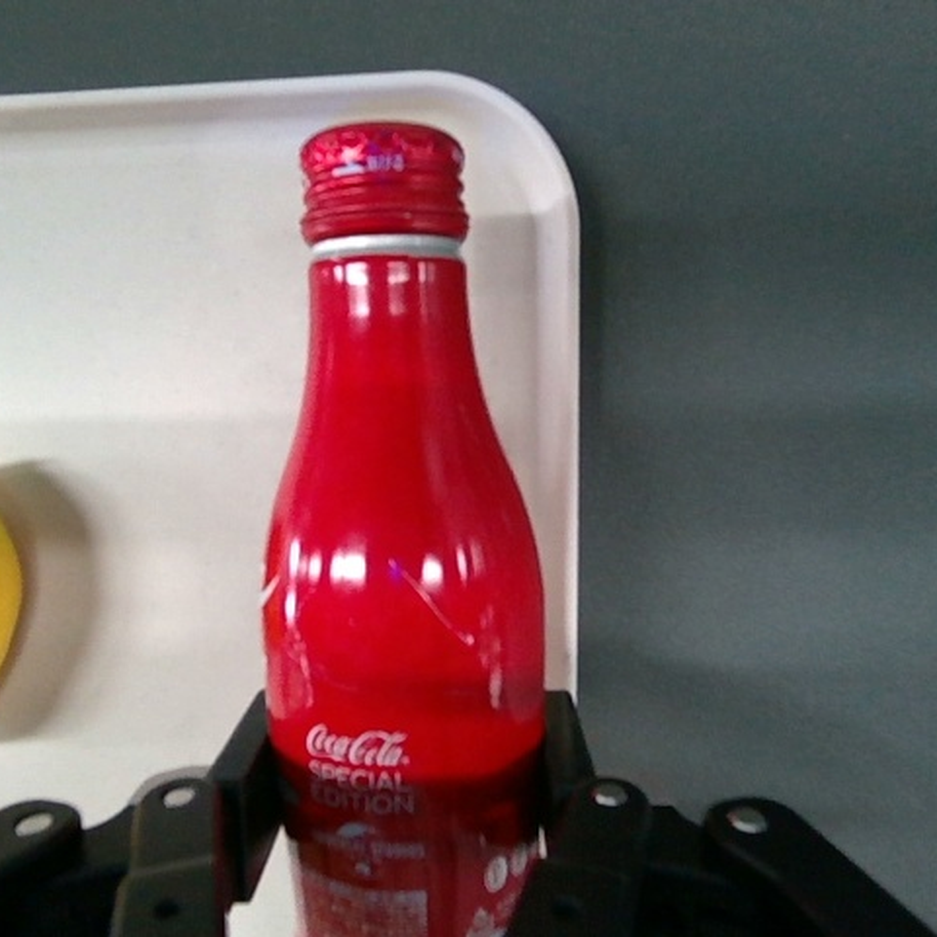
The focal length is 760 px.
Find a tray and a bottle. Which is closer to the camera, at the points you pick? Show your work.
Tray: at (63, 274), depth ≈ 18.9 cm
Bottle: at (401, 600), depth ≈ 11.4 cm
Comparison: 11.4 < 18.9
Closer: bottle
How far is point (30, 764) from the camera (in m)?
0.21
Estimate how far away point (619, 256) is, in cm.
17.9
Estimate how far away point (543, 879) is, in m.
0.08
